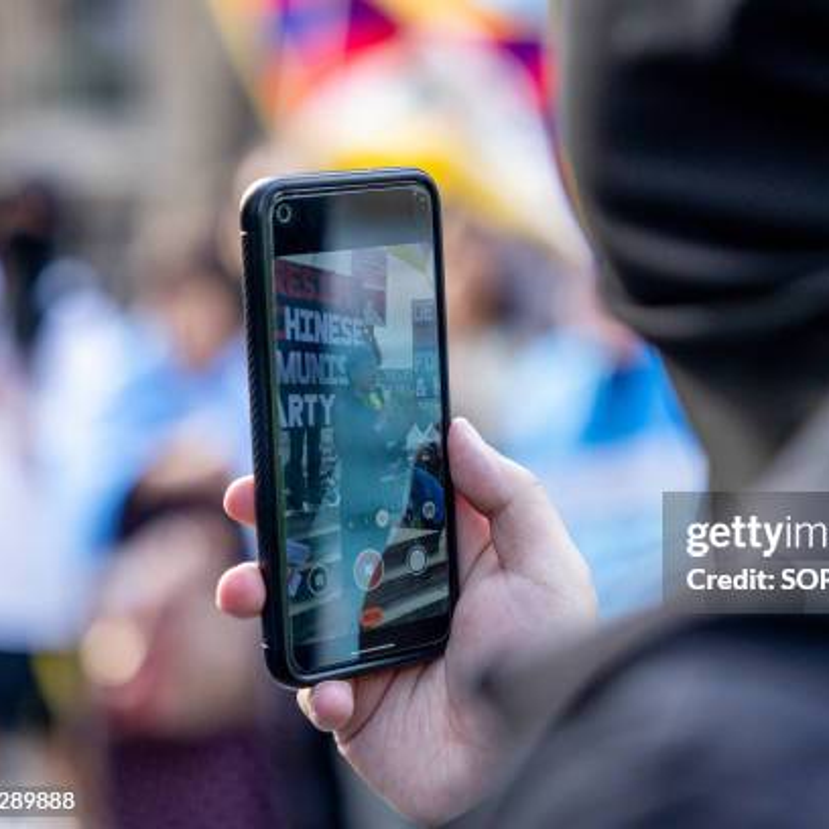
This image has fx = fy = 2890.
Between the point at <773, 313> and the black smartphone at <348, 421>, the more distant from the lens is the black smartphone at <348, 421>.
The extra depth of the point at <354, 496> over the point at <734, 21> is 190 mm.
In this image, the depth of the point at <748, 326> is roughly 726 mm.
The 3D distance between the point at <773, 313> and the point at <748, 326> comes to 11 mm.
The Euclidean distance from the point at <734, 21> to the black smartphone at <348, 421> measures 231 mm.
